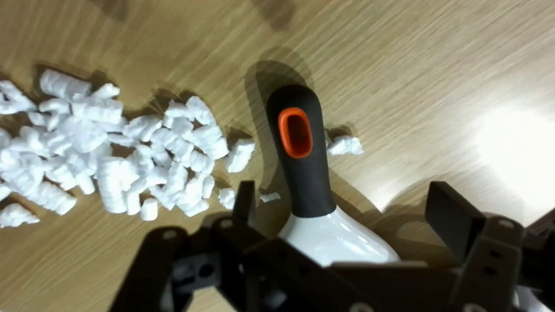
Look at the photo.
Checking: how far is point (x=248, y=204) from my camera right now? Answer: Around 13.1cm
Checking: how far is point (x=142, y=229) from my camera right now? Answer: Around 31.5cm
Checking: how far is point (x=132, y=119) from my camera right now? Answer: Around 24.2cm
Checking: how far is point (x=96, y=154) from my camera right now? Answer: Around 24.1cm
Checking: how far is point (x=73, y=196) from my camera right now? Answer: Around 29.0cm
